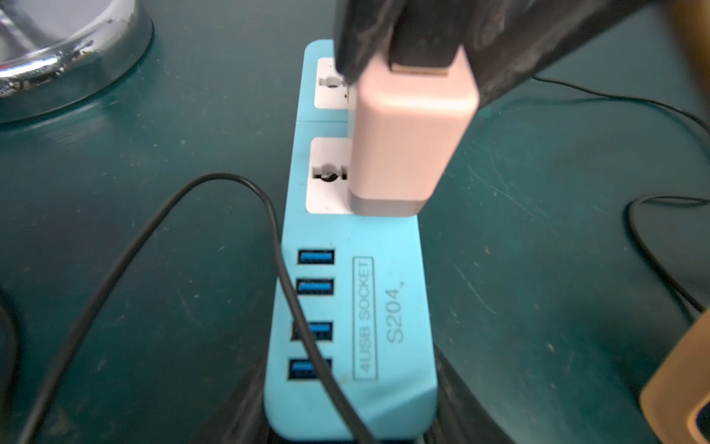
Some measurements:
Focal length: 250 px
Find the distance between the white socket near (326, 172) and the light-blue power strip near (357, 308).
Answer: ~4.8 cm.
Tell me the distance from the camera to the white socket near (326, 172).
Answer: ~9.5 cm.
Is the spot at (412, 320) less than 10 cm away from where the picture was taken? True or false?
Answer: True.
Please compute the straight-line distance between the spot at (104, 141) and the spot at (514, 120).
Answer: ~24.0 cm.
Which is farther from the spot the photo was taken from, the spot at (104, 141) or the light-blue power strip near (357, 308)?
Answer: The spot at (104, 141).
